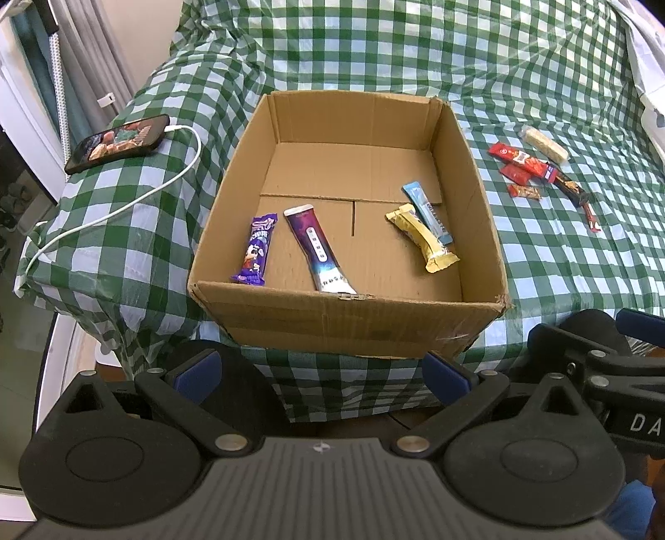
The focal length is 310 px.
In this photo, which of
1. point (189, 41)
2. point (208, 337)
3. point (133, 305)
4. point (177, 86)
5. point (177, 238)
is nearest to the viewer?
point (133, 305)

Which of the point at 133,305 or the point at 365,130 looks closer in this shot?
the point at 133,305

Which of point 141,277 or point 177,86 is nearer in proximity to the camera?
point 141,277

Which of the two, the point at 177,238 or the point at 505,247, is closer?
the point at 177,238

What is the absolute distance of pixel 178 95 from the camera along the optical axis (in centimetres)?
39.5

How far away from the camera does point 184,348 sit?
340 mm

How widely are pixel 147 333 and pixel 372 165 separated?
1.280ft

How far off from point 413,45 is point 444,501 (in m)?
0.782

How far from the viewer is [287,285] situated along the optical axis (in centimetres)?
35.6

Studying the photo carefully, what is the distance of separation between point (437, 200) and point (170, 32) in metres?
0.937

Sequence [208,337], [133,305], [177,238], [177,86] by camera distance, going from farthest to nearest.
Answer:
[177,86]
[208,337]
[177,238]
[133,305]

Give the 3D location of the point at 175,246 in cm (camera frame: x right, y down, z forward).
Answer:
(-17.4, -3.6, 33.3)

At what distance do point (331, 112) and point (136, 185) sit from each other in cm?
30.4

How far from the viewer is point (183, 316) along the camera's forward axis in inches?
13.04

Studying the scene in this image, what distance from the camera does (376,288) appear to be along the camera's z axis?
35.1 cm

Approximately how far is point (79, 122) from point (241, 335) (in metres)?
0.785

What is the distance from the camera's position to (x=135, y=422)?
5.8 cm

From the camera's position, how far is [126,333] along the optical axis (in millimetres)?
284

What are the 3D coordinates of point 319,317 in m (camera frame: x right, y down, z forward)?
(-0.004, 0.035, 0.269)

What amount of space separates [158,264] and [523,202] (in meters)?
0.555

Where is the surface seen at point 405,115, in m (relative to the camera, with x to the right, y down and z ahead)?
(0.126, -0.249, 0.418)

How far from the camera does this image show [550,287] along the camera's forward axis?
35.0 centimetres

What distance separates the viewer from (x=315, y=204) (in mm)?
420
